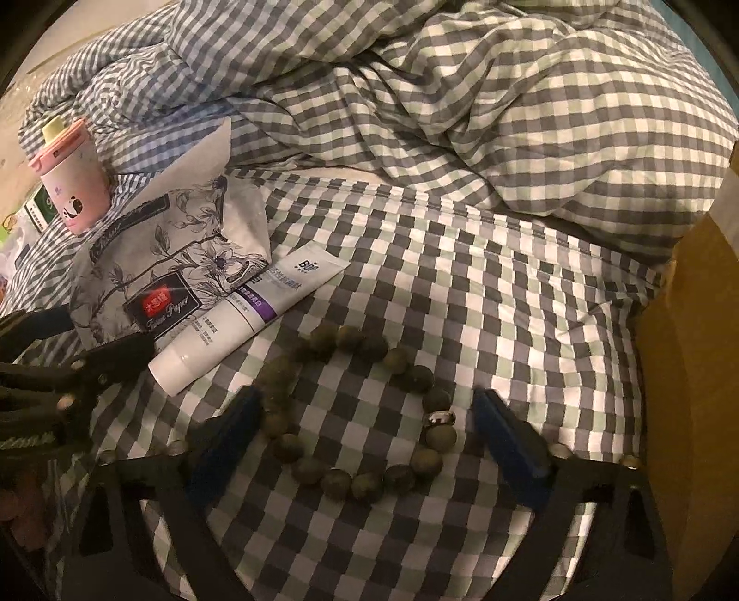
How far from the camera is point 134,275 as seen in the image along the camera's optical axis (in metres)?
0.091

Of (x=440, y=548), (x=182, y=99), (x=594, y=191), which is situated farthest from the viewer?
(x=182, y=99)

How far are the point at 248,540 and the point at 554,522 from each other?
0.100 meters

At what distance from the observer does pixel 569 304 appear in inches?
5.46

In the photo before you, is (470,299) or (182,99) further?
(182,99)

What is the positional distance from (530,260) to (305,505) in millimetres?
174

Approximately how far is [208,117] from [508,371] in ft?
1.048

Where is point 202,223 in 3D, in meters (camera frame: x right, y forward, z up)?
(-0.072, 0.104, 0.037)

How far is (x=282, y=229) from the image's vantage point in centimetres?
17.0

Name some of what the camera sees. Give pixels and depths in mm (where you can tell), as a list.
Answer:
- cardboard box [692,369]
- bracelet [396,361]
- white tube [240,319]: 118 mm

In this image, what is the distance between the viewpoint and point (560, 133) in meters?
0.116

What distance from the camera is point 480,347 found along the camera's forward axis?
123mm

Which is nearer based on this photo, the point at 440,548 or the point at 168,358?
the point at 440,548

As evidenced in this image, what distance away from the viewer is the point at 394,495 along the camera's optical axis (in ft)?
0.287

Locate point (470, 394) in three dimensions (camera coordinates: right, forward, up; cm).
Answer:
(4.2, 11.0, -3.5)

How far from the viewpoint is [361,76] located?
0.555 feet

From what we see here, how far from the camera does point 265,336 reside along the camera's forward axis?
0.415 feet

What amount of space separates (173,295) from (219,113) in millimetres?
217
